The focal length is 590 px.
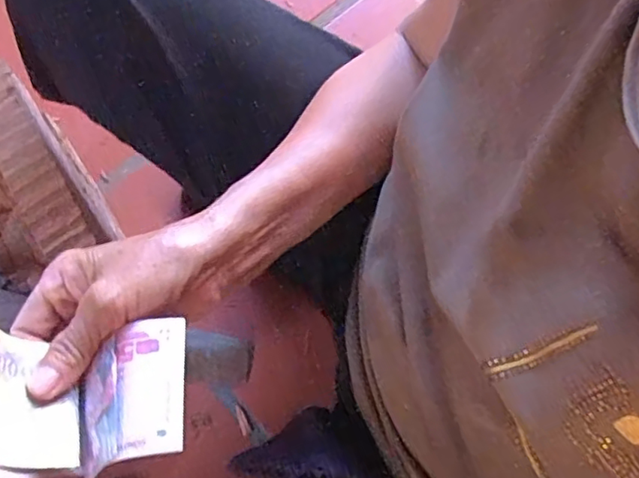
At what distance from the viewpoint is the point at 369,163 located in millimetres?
384

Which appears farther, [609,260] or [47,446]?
[47,446]

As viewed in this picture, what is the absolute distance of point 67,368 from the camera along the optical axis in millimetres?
288

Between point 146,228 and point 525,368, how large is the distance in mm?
602

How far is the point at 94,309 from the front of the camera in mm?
286

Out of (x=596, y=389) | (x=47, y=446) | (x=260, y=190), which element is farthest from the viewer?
(x=260, y=190)

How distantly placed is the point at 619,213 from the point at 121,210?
616 mm

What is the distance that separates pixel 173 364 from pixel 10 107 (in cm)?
29.8

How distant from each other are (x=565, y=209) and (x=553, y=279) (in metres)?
0.025

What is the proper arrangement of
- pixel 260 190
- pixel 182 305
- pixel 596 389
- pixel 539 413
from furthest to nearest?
pixel 260 190, pixel 182 305, pixel 539 413, pixel 596 389

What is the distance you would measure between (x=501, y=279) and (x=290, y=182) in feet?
0.512

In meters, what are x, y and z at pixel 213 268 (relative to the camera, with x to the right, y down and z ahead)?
(-0.059, 0.016, 0.321)

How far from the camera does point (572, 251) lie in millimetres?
213

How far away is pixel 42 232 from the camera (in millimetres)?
434

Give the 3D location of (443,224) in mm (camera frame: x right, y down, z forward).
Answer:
(56, -7, 280)

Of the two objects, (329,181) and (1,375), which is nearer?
(1,375)

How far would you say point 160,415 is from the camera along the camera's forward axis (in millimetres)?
271

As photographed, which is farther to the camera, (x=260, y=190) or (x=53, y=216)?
(x=53, y=216)

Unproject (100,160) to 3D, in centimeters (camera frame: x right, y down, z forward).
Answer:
(-25.7, -9.1, 65.5)

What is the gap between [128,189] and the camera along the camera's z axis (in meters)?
0.698

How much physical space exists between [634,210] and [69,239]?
0.372 metres

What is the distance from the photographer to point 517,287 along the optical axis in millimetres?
230

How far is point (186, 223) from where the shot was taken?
0.323 meters
